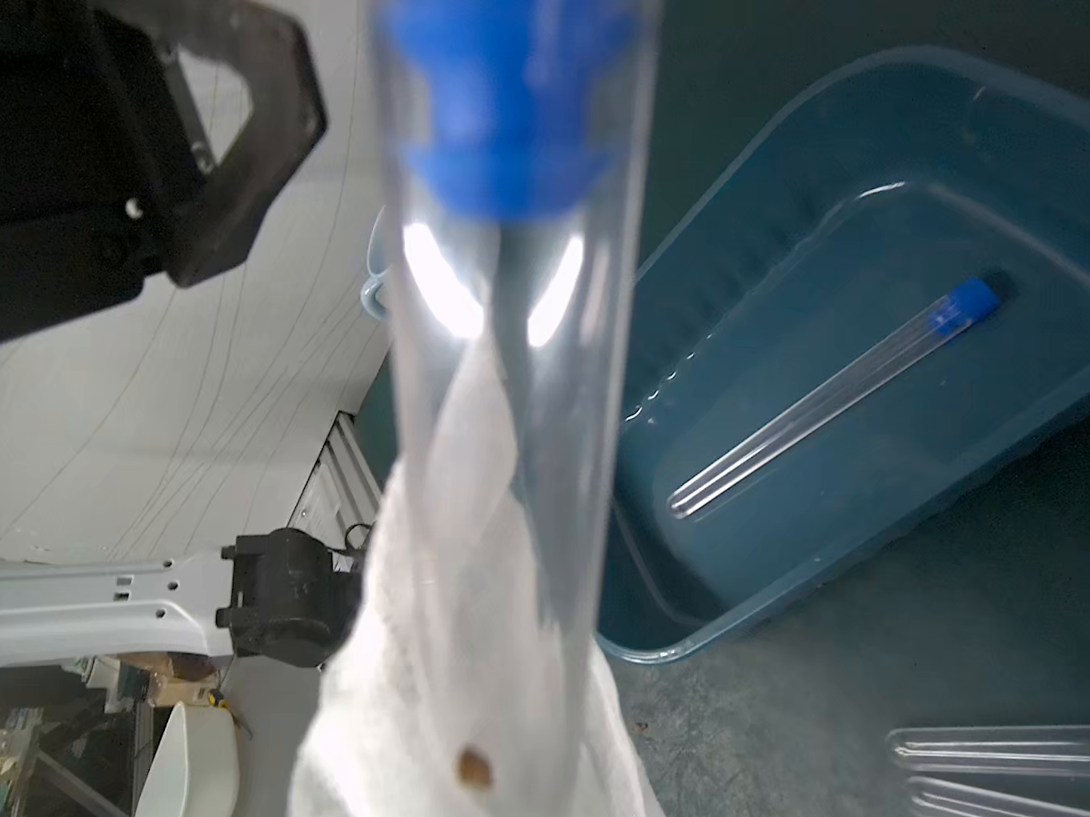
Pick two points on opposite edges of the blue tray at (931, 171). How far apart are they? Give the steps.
Physical size ≈ 16.5 cm
Opposite edges: (736, 159), (957, 496)
Apparent size = √((957 - 736)² + (496 - 159)²) = 403 px
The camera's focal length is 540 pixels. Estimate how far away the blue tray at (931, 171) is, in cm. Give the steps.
Depth = focal length · physical size / apparent size = 540 · 16.5 / 403 = 22.1 cm
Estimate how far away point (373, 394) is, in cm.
64.0
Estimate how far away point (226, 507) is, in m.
0.696
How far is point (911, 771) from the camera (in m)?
0.206
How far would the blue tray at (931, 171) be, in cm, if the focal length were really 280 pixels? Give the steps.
Depth = focal length · physical size / apparent size = 280 · 16.5 / 403 = 11.5 cm
